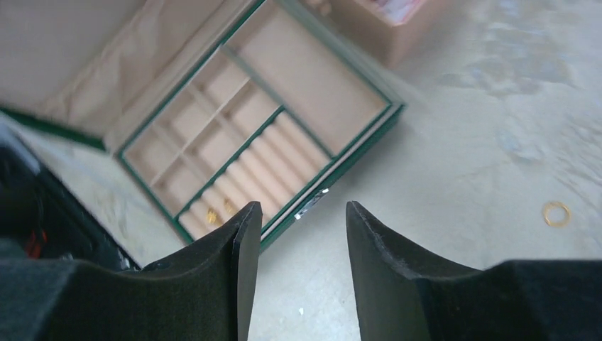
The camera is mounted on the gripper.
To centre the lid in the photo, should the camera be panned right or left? left
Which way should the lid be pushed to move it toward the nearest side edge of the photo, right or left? left
